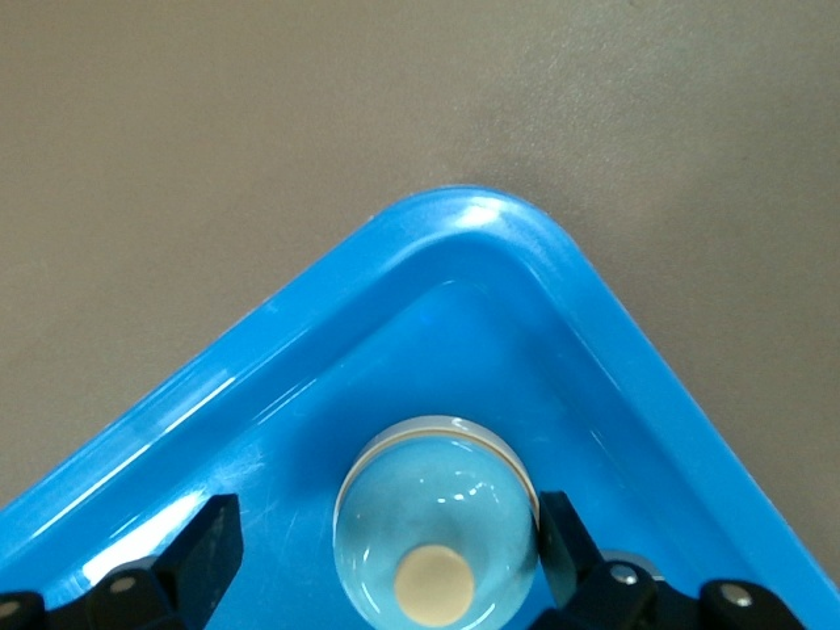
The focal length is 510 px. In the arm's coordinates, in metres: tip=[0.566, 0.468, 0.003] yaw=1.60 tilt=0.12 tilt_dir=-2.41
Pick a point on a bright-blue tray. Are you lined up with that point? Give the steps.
Bright-blue tray: pixel (460, 307)
Where the gripper would land: (389, 501)
Offset right in the picture ≈ 0.023 m
Offset up in the picture ≈ 0.062 m
Picture right, in the arm's axes = (cos(yaw), sin(yaw)) = (cos(1.60), sin(1.60)) = (-0.029, 1.000)
Picture up, in the arm's axes = (-sin(yaw), cos(yaw)) = (-1.000, -0.029)
Move = offset right × picture right + offset up × picture up = 0.023 × (-0.029, 1.000) + 0.062 × (-1.000, -0.029) = (-0.063, 0.021) m
Target = tip + move = (0.566, 0.468) + (-0.063, 0.021) = (0.503, 0.489) m
Distance to move = √((-0.063)² + 0.021²) = 0.066 m
Lined up (within 0.02 m)? 0.066 ≥ 0.02, so no
